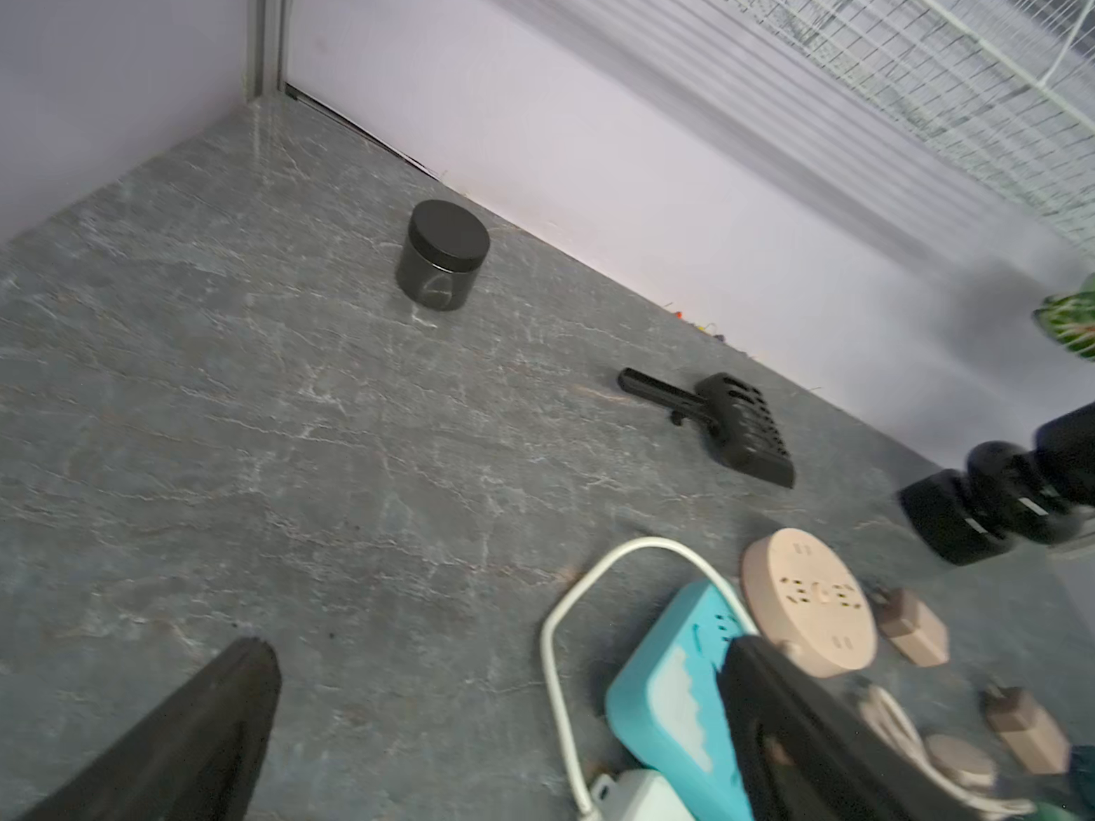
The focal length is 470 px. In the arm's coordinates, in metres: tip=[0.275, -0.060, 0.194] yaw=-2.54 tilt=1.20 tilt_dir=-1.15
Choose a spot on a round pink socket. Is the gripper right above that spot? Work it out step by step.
Round pink socket: pixel (809, 599)
Going straight down, the gripper lands at: (326, 749)
Offset right in the image ≈ 0.332 m
Offset up in the image ≈ 0.096 m
Image right, in the arm's axes = (cos(yaw), sin(yaw)) = (cos(-2.54), sin(-2.54)) = (-0.824, -0.566)
Image up, in the arm's axes = (-sin(yaw), cos(yaw)) = (0.566, -0.824)
Move = offset right × image right + offset up × image up = 0.332 × (-0.824, -0.566) + 0.096 × (0.566, -0.824) = (-0.219, -0.267) m
Target = tip + move = (0.275, -0.060) + (-0.219, -0.267) = (0.056, -0.327) m
Length of the move = √((-0.219)² + (-0.267)²) = 0.345 m
Lined up (within 0.02 m)? 0.345 ≥ 0.02, so no
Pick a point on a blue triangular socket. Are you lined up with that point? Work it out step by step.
Blue triangular socket: pixel (671, 700)
Going straight down, the gripper lands at: (326, 749)
Offset right in the image ≈ 0.166 m
Offset up in the image ≈ 0.022 m
Image right, in the arm's axes = (cos(yaw), sin(yaw)) = (cos(-2.54), sin(-2.54)) = (-0.824, -0.566)
Image up, in the arm's axes = (-sin(yaw), cos(yaw)) = (0.566, -0.824)
Move = offset right × image right + offset up × image up = 0.166 × (-0.824, -0.566) + 0.022 × (0.566, -0.824) = (-0.124, -0.112) m
Target = tip + move = (0.275, -0.060) + (-0.124, -0.112) = (0.151, -0.172) m
Length of the move = √((-0.124)² + (-0.112)²) = 0.167 m
Lined up (within 0.02 m)? 0.167 ≥ 0.02, so no
